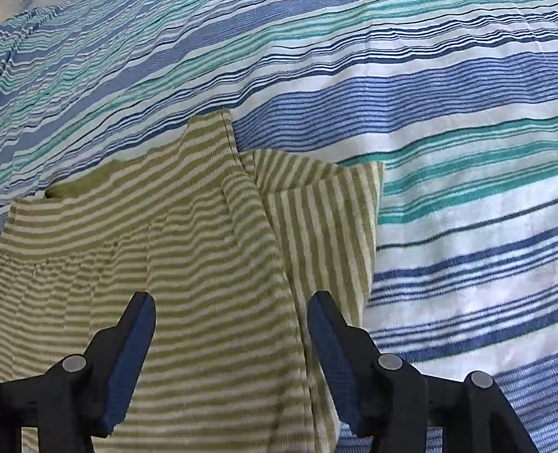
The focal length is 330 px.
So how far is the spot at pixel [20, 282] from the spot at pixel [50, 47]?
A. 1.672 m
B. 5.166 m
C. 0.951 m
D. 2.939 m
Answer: C
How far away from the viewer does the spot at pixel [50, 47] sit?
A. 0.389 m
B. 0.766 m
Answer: B
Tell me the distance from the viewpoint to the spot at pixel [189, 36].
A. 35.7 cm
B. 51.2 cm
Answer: A
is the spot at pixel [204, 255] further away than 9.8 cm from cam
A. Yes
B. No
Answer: A
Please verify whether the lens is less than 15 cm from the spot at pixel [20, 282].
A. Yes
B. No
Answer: B
